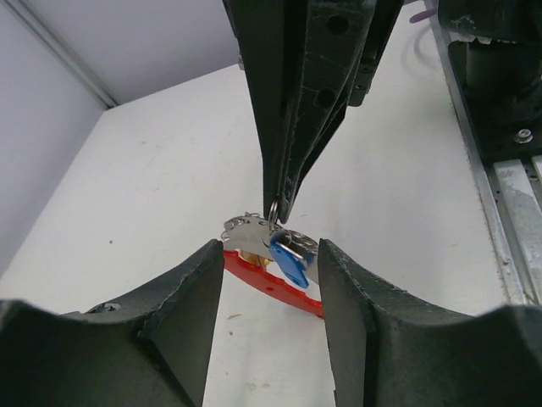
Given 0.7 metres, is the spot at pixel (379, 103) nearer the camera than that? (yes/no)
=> yes
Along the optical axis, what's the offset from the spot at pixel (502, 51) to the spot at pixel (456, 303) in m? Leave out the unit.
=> -0.041
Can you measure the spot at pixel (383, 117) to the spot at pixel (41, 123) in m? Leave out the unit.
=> 0.673
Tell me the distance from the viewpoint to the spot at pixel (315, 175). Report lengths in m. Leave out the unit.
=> 0.393
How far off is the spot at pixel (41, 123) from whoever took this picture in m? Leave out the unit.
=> 0.677
